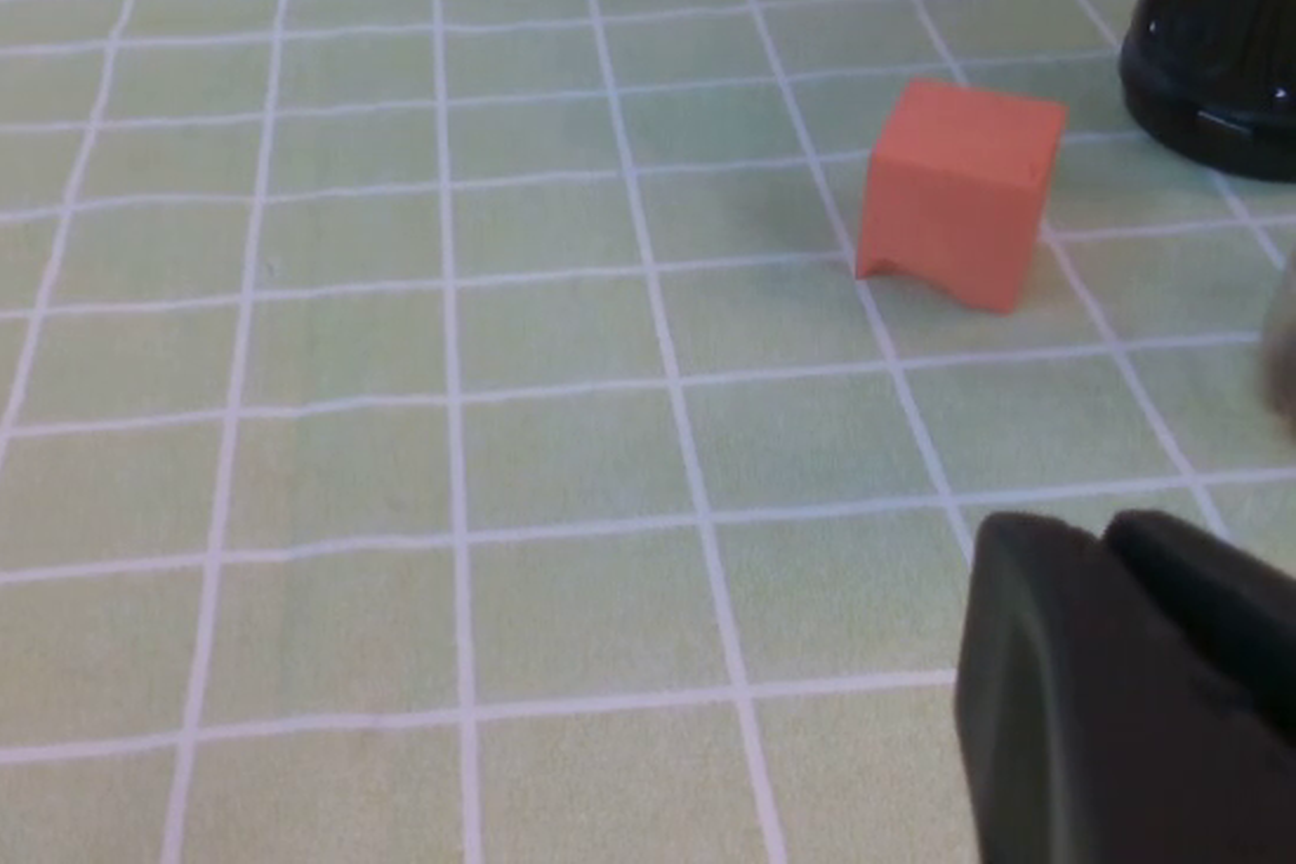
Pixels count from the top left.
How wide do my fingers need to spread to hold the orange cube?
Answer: Around 0.037 m.
